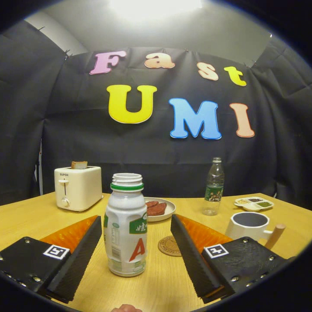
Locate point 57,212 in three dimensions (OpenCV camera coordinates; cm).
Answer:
(-28.7, 19.2, 31.4)

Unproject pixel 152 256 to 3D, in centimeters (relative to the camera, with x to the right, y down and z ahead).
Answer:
(-0.1, 20.4, 19.3)

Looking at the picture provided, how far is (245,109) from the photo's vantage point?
79.5cm

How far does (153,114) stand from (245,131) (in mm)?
597

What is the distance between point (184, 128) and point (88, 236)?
74.3 centimetres

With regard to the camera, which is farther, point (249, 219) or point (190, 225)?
point (249, 219)

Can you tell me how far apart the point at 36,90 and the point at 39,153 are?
0.467 metres

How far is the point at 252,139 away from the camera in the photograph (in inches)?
30.97

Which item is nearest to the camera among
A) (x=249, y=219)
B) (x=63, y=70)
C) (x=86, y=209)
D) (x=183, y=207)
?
(x=249, y=219)

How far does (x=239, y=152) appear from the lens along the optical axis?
771mm

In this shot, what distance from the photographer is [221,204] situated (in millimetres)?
518

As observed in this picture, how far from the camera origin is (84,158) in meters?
0.698

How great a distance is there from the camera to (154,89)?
0.752 metres

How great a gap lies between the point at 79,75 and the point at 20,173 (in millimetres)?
802

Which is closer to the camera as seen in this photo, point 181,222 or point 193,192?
point 181,222

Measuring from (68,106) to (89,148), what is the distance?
1.125 ft

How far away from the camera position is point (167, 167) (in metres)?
0.739

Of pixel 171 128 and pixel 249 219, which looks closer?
pixel 249 219

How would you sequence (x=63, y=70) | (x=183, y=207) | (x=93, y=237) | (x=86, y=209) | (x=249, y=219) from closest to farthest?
(x=93, y=237)
(x=249, y=219)
(x=86, y=209)
(x=183, y=207)
(x=63, y=70)

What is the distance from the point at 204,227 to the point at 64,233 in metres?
0.126

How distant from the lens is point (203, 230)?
106 millimetres

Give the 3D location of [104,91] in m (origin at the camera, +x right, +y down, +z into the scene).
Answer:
(-0.290, -0.438, 0.722)

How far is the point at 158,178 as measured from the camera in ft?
2.405
